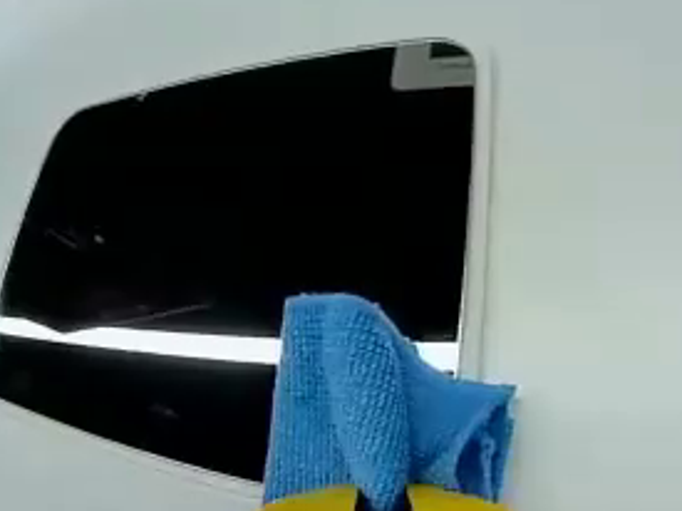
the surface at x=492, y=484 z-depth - 0.115 m.
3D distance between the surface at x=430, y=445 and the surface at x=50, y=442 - 0.164 m.
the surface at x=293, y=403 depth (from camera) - 0.120 m.
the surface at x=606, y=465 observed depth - 0.116 m.
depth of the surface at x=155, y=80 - 0.250 m.
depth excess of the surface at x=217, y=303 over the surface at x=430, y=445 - 0.064 m.
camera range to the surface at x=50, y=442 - 0.184 m.
